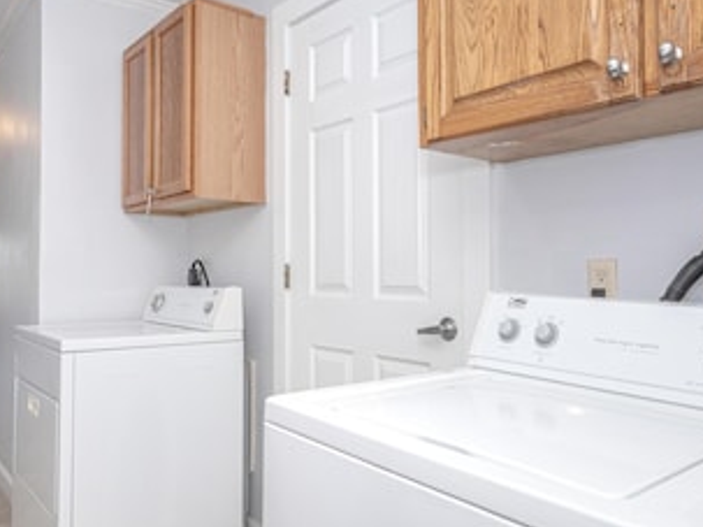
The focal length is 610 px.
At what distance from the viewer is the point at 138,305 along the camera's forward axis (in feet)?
9.15

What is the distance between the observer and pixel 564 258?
1.53m

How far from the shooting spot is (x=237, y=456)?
2238 millimetres

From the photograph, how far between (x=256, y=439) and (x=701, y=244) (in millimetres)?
1753

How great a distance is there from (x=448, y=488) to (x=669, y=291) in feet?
2.43

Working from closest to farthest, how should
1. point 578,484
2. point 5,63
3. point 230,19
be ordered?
1. point 578,484
2. point 230,19
3. point 5,63

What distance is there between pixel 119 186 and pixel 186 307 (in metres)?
0.78

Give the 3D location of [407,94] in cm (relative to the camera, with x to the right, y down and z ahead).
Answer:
(16, -50, 190)

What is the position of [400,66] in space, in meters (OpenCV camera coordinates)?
(0.14, -0.59, 1.93)

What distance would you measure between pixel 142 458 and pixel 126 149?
143 centimetres

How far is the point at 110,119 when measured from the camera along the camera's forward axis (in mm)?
2786

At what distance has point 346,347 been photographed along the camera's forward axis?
6.73 feet

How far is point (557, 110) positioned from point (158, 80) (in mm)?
1808

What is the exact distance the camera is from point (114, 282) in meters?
2.73

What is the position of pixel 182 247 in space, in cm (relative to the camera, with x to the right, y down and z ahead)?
(-84, -7, 296)

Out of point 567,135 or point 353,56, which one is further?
point 353,56

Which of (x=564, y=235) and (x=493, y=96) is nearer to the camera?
(x=493, y=96)

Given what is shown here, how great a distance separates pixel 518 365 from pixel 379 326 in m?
0.72

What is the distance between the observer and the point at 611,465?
739 millimetres

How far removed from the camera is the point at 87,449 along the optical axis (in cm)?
188

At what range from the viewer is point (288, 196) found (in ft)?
7.55

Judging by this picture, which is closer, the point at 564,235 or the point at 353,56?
the point at 564,235

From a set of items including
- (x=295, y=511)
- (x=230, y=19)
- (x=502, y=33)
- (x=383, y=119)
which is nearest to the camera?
(x=295, y=511)
